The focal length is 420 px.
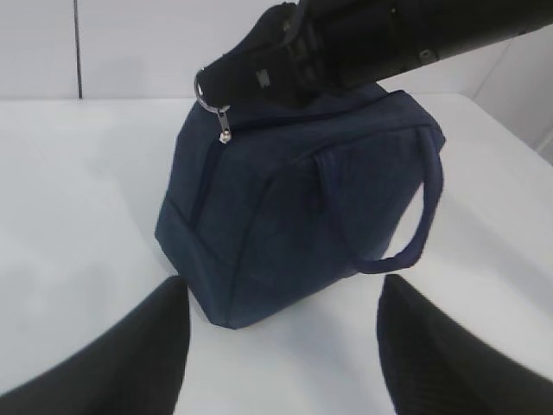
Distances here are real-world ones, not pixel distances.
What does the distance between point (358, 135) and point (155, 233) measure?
20.3cm

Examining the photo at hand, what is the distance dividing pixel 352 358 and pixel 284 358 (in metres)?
0.06

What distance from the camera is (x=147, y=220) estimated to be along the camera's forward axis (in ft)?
1.36

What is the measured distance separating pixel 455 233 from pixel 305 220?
319 mm

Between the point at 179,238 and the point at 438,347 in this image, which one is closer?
the point at 438,347

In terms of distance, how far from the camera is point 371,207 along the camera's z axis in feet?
1.01

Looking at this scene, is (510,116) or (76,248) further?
(510,116)

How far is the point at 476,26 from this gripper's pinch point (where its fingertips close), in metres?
0.16

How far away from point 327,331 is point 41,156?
0.33 m

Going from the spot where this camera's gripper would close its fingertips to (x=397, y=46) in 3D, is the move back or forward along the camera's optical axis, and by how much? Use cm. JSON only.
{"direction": "forward", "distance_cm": 8.4}

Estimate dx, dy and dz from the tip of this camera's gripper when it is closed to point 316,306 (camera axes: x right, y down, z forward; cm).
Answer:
(3.5, 7.4, 27.9)

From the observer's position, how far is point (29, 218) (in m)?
0.38

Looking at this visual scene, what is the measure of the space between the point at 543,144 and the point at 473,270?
87.2 cm

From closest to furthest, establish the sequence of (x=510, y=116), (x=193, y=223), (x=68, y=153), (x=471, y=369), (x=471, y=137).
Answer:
(x=471, y=369)
(x=193, y=223)
(x=68, y=153)
(x=471, y=137)
(x=510, y=116)

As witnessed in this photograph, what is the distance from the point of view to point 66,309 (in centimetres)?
33.4

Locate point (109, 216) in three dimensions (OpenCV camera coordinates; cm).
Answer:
(-16.0, 2.2, 40.7)

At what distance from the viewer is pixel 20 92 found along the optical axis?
1.646 ft

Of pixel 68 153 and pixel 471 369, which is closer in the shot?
pixel 471 369

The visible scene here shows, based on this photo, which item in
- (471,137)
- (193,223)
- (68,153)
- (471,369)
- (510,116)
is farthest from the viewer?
(510,116)

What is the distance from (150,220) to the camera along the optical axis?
417mm

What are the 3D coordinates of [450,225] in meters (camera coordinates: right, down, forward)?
(0.221, 0.040, 0.543)

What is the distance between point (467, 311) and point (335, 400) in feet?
0.62

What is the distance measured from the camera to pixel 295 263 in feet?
1.03

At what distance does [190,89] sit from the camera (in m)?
0.59

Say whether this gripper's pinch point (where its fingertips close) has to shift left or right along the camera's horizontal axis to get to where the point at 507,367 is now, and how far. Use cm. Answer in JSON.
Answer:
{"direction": "right", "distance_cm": 3.8}

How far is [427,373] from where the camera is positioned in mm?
86

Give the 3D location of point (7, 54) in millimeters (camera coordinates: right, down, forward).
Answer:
(-299, -154, 475)
